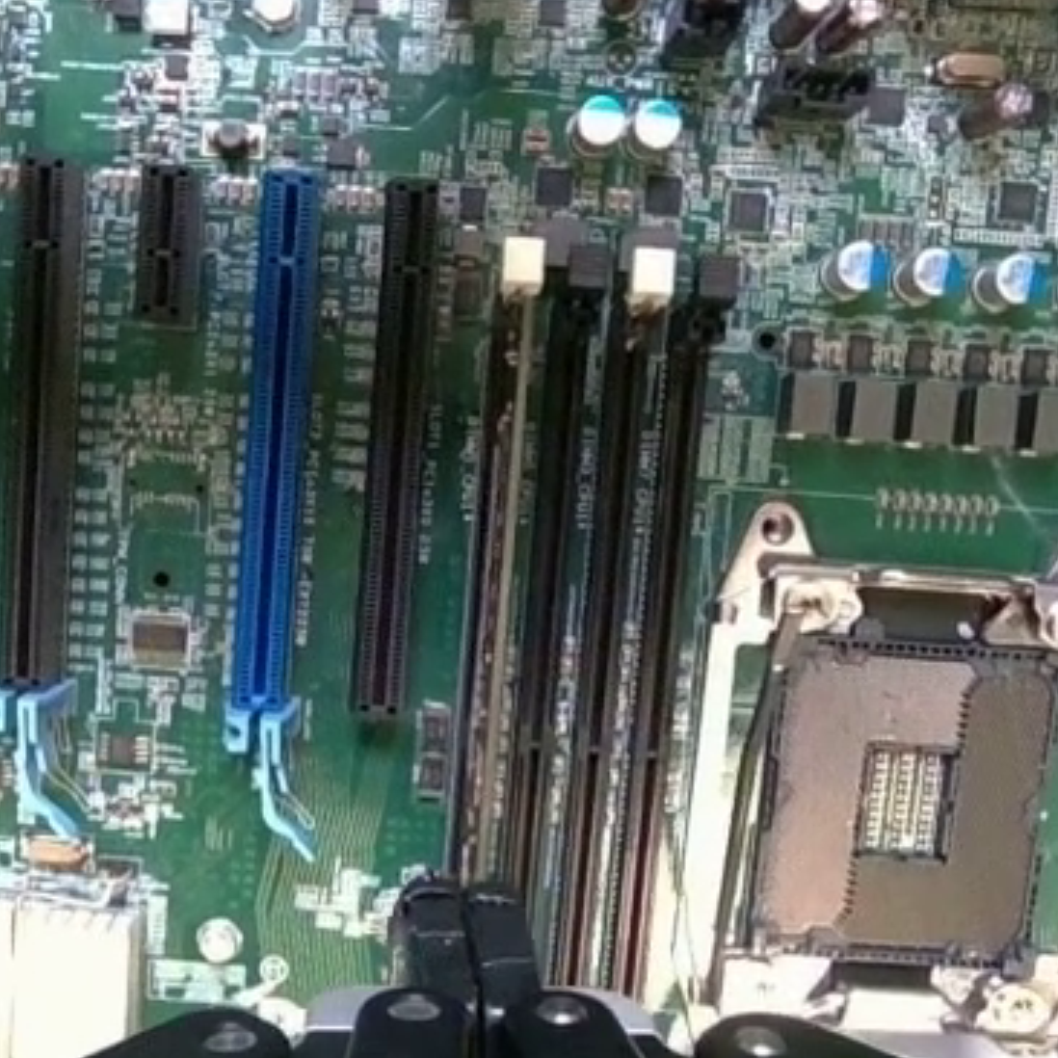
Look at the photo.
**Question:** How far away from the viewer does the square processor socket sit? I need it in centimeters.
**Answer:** 20 cm

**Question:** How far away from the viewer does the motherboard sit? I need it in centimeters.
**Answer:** 19 cm

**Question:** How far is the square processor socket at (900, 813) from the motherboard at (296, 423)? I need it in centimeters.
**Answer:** 13 cm

